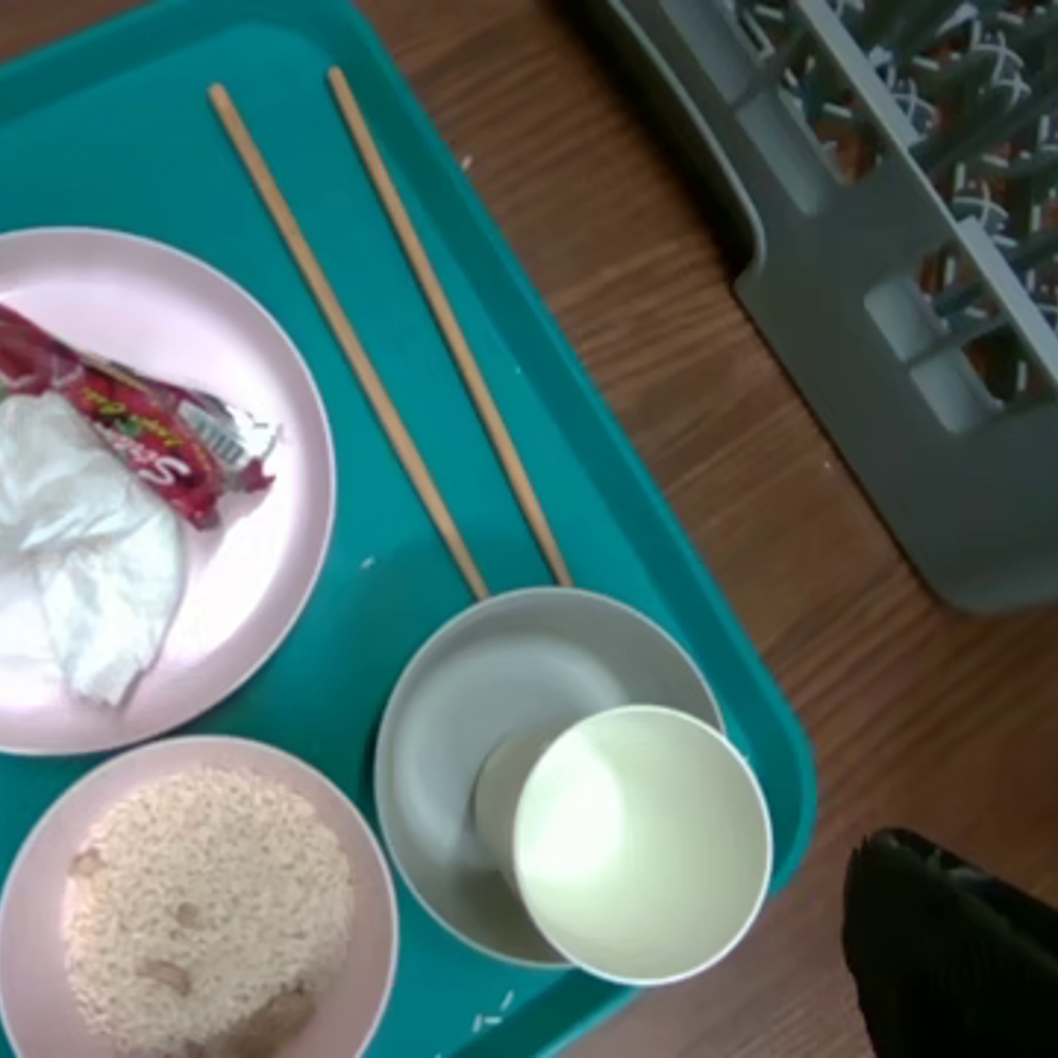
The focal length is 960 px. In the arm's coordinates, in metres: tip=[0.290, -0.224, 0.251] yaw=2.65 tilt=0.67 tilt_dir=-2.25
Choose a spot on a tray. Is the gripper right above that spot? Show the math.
Tray: at (72, 142)
Where the gripper would land: (295, 772)
Gap right in the picture ≈ -0.091 m
Gap up in the picture ≈ 0.236 m
Picture right, in the arm's axes = (cos(yaw), sin(yaw)) = (cos(2.65), sin(2.65)) = (-0.882, 0.472)
Picture up, in the arm's axes = (-sin(yaw), cos(yaw)) = (-0.472, -0.882)
Move = gap right * picture right + gap up * picture up = -0.091 * (-0.882, 0.472) + 0.236 * (-0.472, -0.882) = (-0.031, -0.251) m
New position = tip + move = (0.290, -0.224) + (-0.031, -0.251) = (0.259, -0.475) m
Distance to move = sqrt((-0.031)^2 + (-0.251)^2) = 0.253 m
Lined up (within 0.02 m)? 0.253 >= 0.02, so no
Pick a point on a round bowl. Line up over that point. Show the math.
Round bowl: at (154, 762)
Where the gripper would land: (295, 772)
Gap right in the picture ≈ -0.044 m
Gap up in the picture ≈ 0.002 m
Picture right, in the arm's axes = (cos(yaw), sin(yaw)) = (cos(2.65), sin(2.65)) = (-0.882, 0.472)
Picture up, in the arm's axes = (-sin(yaw), cos(yaw)) = (-0.472, -0.882)
Move = gap right * picture right + gap up * picture up = -0.044 * (-0.882, 0.472) + 0.002 * (-0.472, -0.882) = (0.038, -0.023) m
New position = tip + move = (0.290, -0.224) + (0.038, -0.023) = (0.328, -0.247) m
Distance to move = sqrt(0.038^2 + (-0.023)^2) = 0.044 m
Already lined up (within 0.02 m)? 0.044 >= 0.02, so no
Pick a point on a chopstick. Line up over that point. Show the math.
Chopstick: at (221, 98)
Where the gripper would land: (295, 772)
Gap right in the picture ≈ -0.034 m
Gap up in the picture ≈ 0.257 m
Picture right, in the arm's axes = (cos(yaw), sin(yaw)) = (cos(2.65), sin(2.65)) = (-0.882, 0.472)
Picture up, in the arm's axes = (-sin(yaw), cos(yaw)) = (-0.472, -0.882)
Move = gap right * picture right + gap up * picture up = -0.034 * (-0.882, 0.472) + 0.257 * (-0.472, -0.882) = (-0.091, -0.243) m
New position = tip + move = (0.290, -0.224) + (-0.091, -0.243) = (0.199, -0.467) m
Distance to move = sqrt((-0.091)^2 + (-0.243)^2) = 0.259 m
Already lined up (within 0.02 m)? 0.259 >= 0.02, so no
